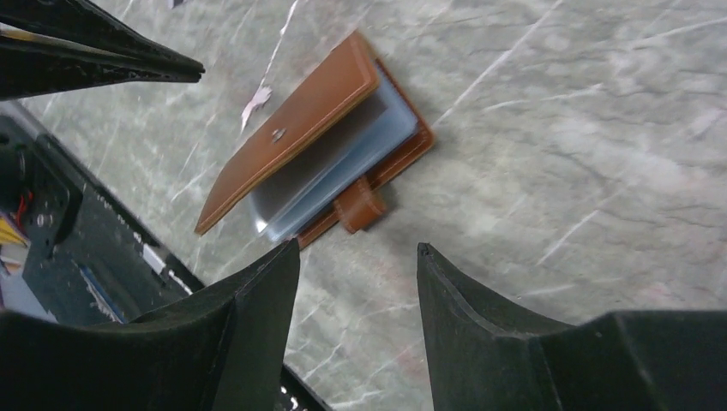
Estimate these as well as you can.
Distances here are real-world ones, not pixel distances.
| line length pixel (682, 261) to pixel (8, 260) | 54.3 centimetres |
| pixel (404, 380) camera depth | 17.7 centimetres |
| less depth (pixel (8, 260) vs pixel (196, 114)) | pixel (196, 114) |
| pixel (579, 384) range from camera | 3.8 centimetres |
| camera-to-pixel (682, 261) distance | 13.2 centimetres |
